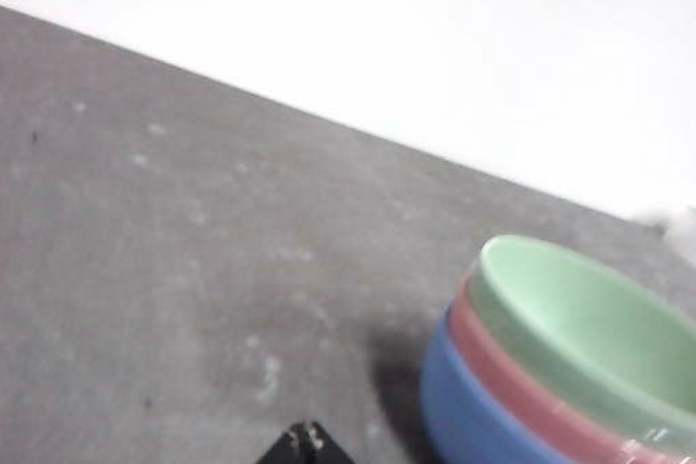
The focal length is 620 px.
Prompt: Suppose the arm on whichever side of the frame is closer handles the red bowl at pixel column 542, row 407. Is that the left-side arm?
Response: No.

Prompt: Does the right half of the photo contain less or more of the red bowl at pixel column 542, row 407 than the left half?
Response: More.

